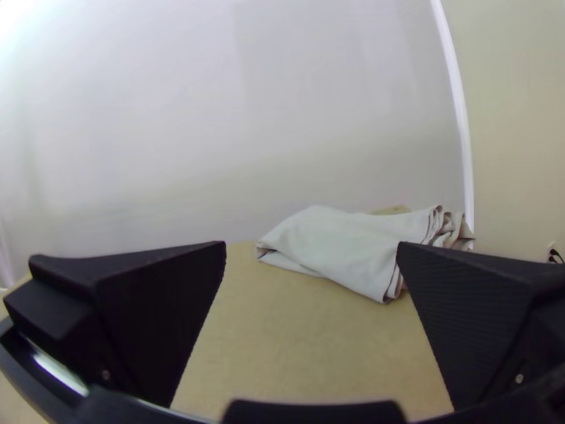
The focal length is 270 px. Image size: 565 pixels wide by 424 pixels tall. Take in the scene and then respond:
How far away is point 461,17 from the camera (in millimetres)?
447

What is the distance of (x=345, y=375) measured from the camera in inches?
8.07

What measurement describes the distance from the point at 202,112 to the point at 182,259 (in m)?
0.58

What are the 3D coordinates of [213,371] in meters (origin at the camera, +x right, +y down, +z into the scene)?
(-0.077, 0.168, 0.242)

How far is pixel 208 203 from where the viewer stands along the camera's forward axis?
0.65 meters

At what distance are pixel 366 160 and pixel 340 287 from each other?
38.0 centimetres

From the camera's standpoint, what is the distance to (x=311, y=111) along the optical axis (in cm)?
58.5

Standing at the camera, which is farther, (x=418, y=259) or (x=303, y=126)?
(x=303, y=126)

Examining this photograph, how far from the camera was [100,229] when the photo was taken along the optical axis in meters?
0.67

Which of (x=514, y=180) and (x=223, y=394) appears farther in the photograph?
(x=514, y=180)

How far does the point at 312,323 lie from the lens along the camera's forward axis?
28.7 centimetres

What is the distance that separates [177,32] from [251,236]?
54.7 centimetres

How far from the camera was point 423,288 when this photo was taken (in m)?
0.08

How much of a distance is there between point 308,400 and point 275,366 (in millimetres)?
56

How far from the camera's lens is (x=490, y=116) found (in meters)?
0.52

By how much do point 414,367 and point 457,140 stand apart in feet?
2.11

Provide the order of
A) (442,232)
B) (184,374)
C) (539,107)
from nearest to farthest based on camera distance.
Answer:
(184,374)
(442,232)
(539,107)

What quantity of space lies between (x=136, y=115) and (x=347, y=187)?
563 millimetres

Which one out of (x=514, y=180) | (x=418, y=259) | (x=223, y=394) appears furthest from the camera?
(x=514, y=180)

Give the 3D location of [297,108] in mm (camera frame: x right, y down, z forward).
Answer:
(32, -234, 583)

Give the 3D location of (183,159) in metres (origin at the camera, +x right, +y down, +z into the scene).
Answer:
(-0.243, -0.120, 0.616)

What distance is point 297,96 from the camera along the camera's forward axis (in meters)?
0.57

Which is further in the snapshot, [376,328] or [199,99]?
[199,99]
